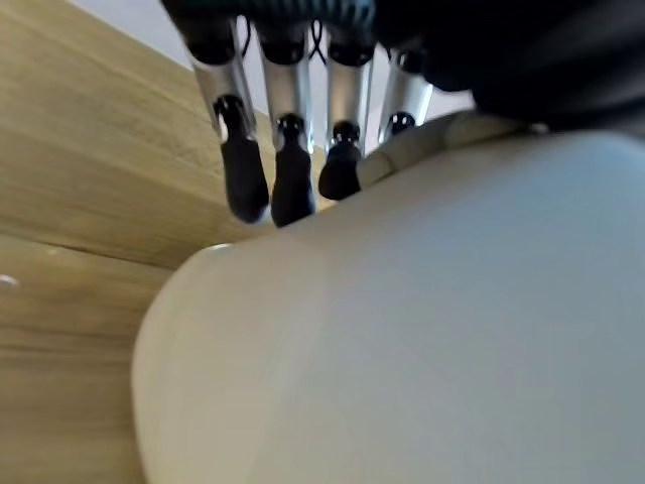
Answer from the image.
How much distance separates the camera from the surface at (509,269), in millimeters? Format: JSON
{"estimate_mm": 62}
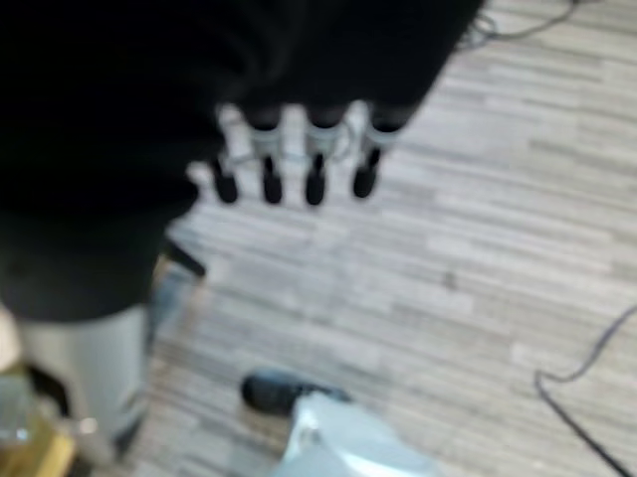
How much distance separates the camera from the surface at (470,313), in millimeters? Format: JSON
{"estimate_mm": 564}
